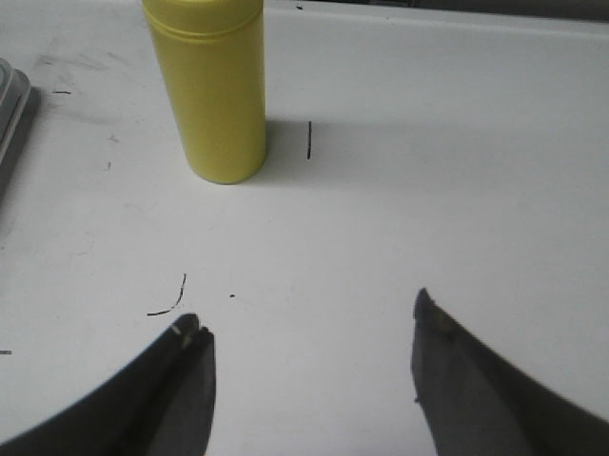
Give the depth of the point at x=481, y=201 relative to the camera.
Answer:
Estimated at 36.7 cm.
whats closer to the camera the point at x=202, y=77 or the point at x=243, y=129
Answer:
Pretty sure it's the point at x=202, y=77.
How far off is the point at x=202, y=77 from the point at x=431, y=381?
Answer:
I'd say 20.8 cm.
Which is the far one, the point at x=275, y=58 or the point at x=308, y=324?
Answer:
That would be the point at x=275, y=58.
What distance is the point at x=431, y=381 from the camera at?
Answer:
Its depth is about 10.0 cm.
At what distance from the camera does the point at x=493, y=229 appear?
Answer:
Its depth is about 35.6 cm.
